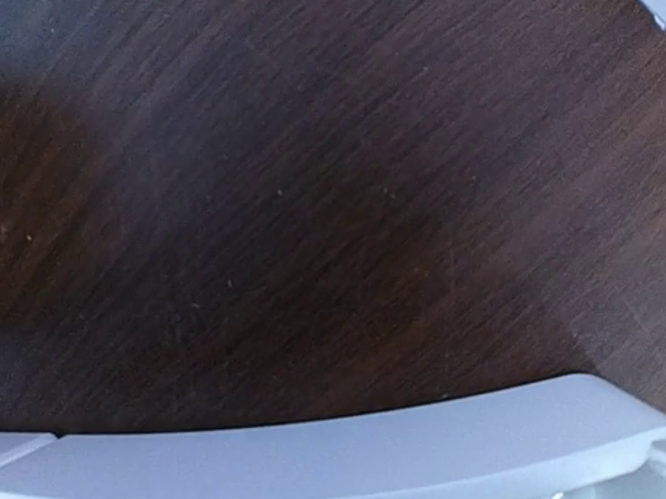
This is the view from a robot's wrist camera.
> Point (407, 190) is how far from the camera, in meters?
0.102m
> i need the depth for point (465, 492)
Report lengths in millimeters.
58mm
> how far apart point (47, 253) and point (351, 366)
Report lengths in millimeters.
84mm
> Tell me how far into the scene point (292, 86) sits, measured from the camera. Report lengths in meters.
0.106m
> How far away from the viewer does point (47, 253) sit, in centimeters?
11.6cm
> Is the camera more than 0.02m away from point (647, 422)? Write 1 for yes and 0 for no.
1
